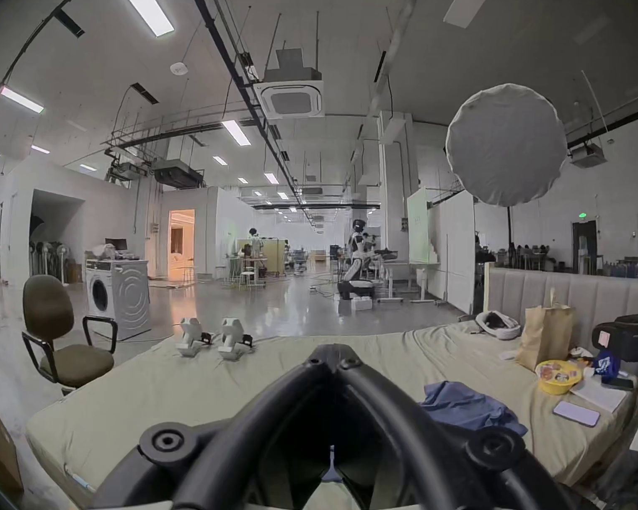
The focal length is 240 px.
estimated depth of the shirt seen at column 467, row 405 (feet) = 1.8
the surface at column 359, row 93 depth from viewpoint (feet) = 17.5
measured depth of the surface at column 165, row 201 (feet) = 22.7
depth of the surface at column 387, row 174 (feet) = 20.6
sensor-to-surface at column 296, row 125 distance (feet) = 22.8
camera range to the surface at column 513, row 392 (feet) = 1.7
